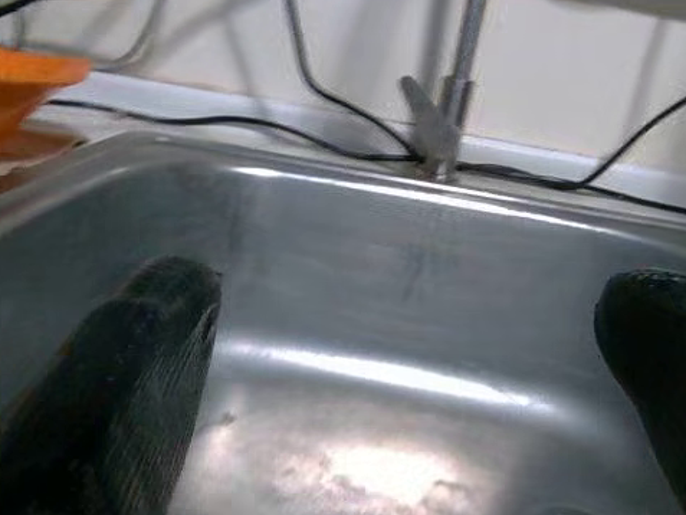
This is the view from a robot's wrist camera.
The camera is separated from the surface at (673,314) by 0.079 m.
A string stretched from the basin located at (384,328) to the surface at (193,143) would measure 0.219 m.
Seen from the camera, the basin located at (384,328) lies at a depth of 0.493 m.
The surface at (613,236) appears at a camera distance of 0.450 m.
The camera sees the surface at (473,40) at a depth of 0.454 m.
The camera is separated from the surface at (193,143) by 0.462 m.
As the crow flies, the surface at (215,91) to the surface at (613,236) is 0.372 m.
